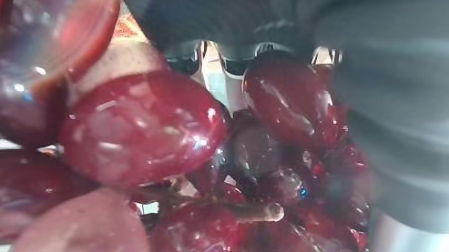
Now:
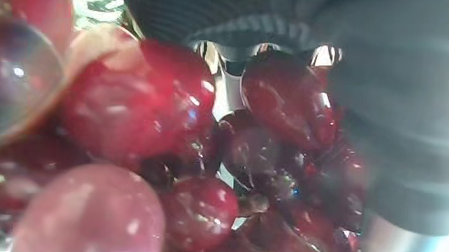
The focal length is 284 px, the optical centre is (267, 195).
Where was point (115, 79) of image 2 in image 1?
moved
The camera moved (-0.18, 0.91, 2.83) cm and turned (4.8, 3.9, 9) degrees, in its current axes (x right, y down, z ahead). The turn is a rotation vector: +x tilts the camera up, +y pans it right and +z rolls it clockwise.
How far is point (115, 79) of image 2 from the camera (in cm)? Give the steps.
Same point in image 1: it moved, so can't triangulate
Depth ≈ 6.2 cm
